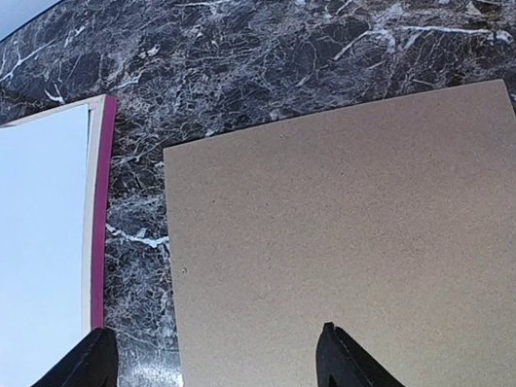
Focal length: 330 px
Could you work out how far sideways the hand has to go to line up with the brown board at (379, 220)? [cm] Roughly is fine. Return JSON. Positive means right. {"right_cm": 12}
